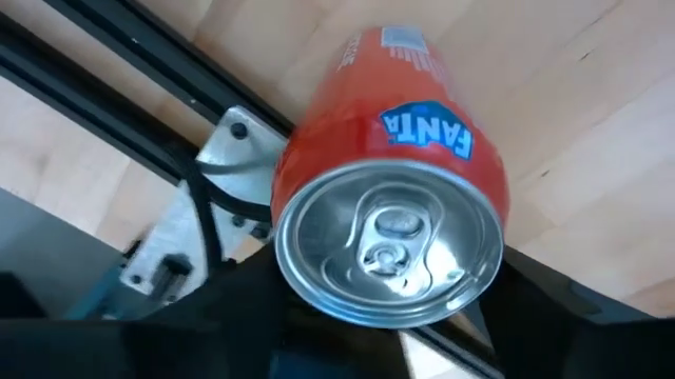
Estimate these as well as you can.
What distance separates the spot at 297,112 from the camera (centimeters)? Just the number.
19.7
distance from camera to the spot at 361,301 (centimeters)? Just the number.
7.8
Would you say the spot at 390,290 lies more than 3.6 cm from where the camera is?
yes
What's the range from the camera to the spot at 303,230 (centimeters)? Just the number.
7.1
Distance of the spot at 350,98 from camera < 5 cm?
no
